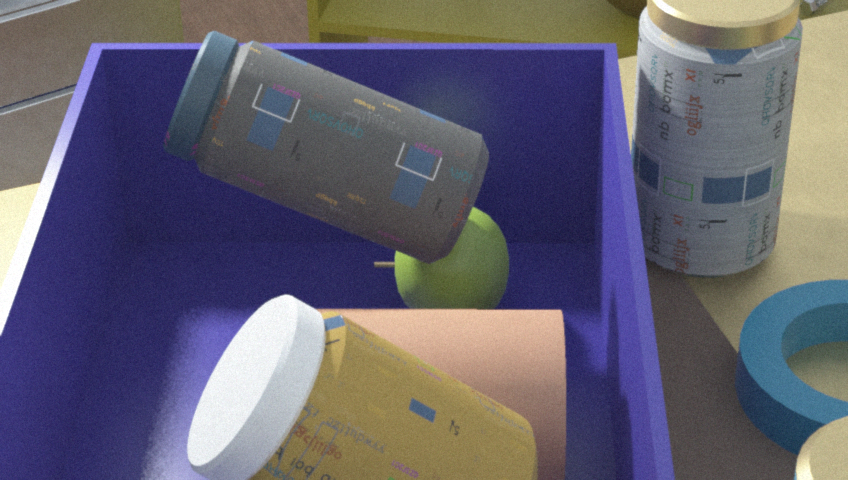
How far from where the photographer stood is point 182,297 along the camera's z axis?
35.20 inches

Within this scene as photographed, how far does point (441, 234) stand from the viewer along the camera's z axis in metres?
0.79

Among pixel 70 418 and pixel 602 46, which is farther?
pixel 602 46

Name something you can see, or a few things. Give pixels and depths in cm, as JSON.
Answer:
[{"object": "jar", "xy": [328, 147], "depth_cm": 77.3}]

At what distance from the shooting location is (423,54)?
0.86 metres

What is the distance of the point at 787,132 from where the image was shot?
0.87m

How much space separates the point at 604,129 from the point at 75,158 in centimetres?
25.5

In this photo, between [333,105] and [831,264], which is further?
[831,264]

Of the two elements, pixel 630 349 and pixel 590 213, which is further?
pixel 590 213

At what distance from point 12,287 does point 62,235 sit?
3.18 inches

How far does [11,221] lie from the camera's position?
3.142 ft

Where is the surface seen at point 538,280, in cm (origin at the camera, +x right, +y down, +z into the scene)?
(5.9, 2.1, 90.2)

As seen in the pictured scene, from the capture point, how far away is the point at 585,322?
0.87 metres

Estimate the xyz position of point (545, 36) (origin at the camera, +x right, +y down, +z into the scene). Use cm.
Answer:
(12.4, -20.8, 179.4)

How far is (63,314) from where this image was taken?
787mm

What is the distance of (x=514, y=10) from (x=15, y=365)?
1.20 m

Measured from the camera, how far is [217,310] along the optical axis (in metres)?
0.89

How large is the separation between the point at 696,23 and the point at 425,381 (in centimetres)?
28.6
